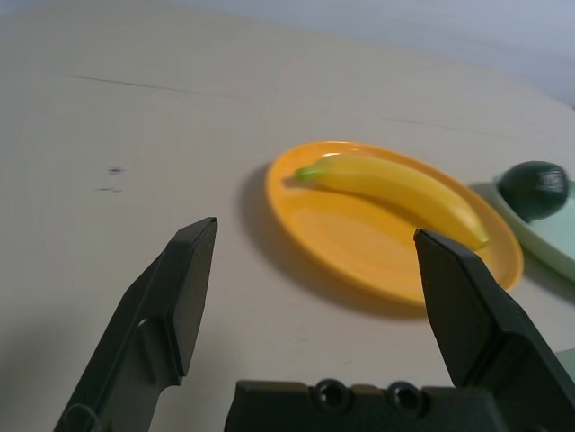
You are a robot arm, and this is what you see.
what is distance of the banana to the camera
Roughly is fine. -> 278 millimeters
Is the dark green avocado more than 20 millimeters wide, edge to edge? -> yep
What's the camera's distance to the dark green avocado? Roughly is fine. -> 289 millimeters
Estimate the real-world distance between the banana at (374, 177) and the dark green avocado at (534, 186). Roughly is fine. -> 135 millimeters
